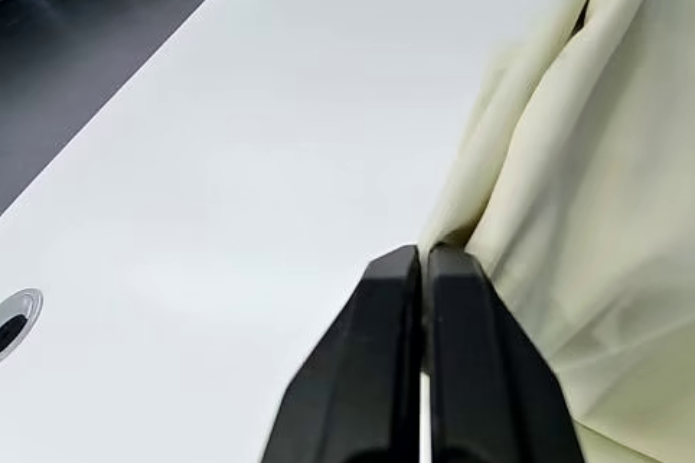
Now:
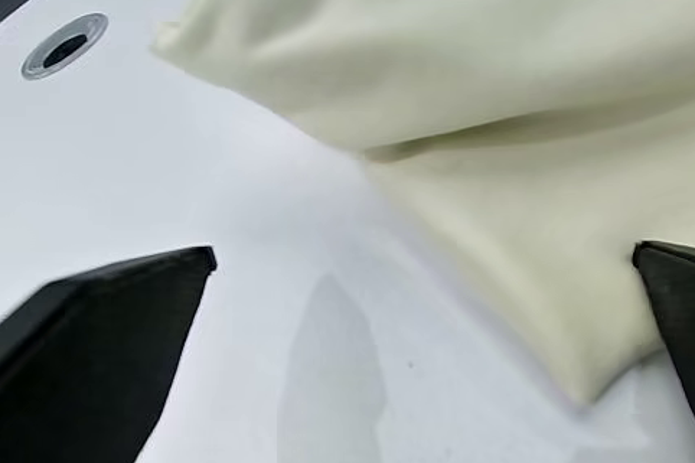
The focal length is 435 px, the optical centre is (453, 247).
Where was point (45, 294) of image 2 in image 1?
on the gripper
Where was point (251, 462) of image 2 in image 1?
out of view
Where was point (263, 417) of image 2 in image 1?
out of view
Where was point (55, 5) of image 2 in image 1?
out of view
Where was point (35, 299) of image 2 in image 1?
on the gripper
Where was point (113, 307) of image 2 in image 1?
on the gripper
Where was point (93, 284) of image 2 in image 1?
on the gripper
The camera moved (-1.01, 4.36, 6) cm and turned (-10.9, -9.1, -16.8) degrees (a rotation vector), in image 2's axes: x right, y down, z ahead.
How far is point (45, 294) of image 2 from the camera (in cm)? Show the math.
Same point in image 1: it moves with the camera, so can't triangulate
Depth by eye ≈ 6.1 cm
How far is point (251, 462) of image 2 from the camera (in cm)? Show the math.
Same point in image 1: out of view, so can't triangulate
Depth by eye ≈ 11.3 cm
